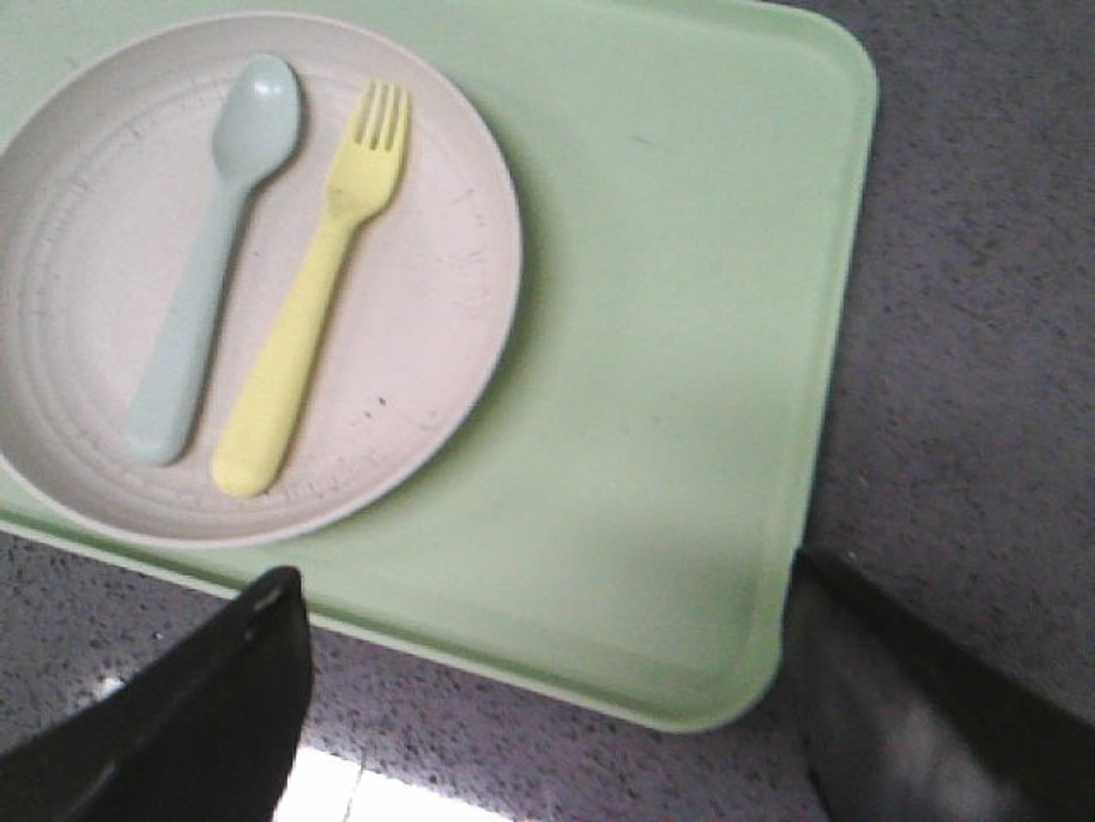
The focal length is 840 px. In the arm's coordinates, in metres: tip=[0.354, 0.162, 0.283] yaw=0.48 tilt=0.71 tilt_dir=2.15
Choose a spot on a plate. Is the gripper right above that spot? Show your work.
Plate: pixel (108, 166)
Going straight down, the gripper lands at: (609, 663)
Gap right in the picture: about -0.185 m
Gap up in the picture: about 0.186 m
Picture right, in the arm's axes = (cos(yaw), sin(yaw)) = (cos(0.48), sin(0.48)) = (0.887, 0.462)
Picture up, in the arm's axes = (-sin(yaw), cos(yaw)) = (-0.462, 0.887)
Move = gap right * picture right + gap up * picture up = -0.185 * (0.887, 0.462) + 0.186 * (-0.462, 0.887) = (-0.250, 0.080) m
Target = tip + move = (0.354, 0.162) + (-0.250, 0.080) = (0.104, 0.242) m
Length of the move = sqrt((-0.250)^2 + 0.080^2) = 0.262 m
Lined up (within 0.02 m)? 0.262 >= 0.02, so no
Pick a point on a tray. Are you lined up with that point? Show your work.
Tray: pixel (587, 552)
Going straight down, the gripper lands at: (609, 663)
Gap right in the picture: about -0.005 m
Gap up in the picture: about 0.035 m
Picture right, in the arm's axes = (cos(yaw), sin(yaw)) = (cos(0.48), sin(0.48)) = (0.887, 0.462)
Picture up, in the arm's axes = (-sin(yaw), cos(yaw)) = (-0.462, 0.887)
Move = gap right * picture right + gap up * picture up = -0.005 * (0.887, 0.462) + 0.035 * (-0.462, 0.887) = (-0.021, 0.029) m
Target = tip + move = (0.354, 0.162) + (-0.021, 0.029) = (0.333, 0.191) m
Length of the move = sqrt((-0.021)^2 + 0.029^2) = 0.036 m
Lined up (within 0.02 m)? 0.036 >= 0.02, so no
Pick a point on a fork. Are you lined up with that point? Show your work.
Fork: pixel (363, 178)
Going straight down, the gripper lands at: (609, 663)
Gap right in the picture: about -0.085 m
Gap up in the picture: about 0.177 m
Picture right, in the arm's axes = (cos(yaw), sin(yaw)) = (cos(0.48), sin(0.48)) = (0.887, 0.462)
Picture up, in the arm's axes = (-sin(yaw), cos(yaw)) = (-0.462, 0.887)
Move = gap right * picture right + gap up * picture up = -0.085 * (0.887, 0.462) + 0.177 * (-0.462, 0.887) = (-0.157, 0.118) m
Target = tip + move = (0.354, 0.162) + (-0.157, 0.118) = (0.197, 0.280) m
Length of the move = sqrt((-0.157)^2 + 0.118^2) = 0.196 m
Lined up (within 0.02 m)? 0.196 >= 0.02, so no
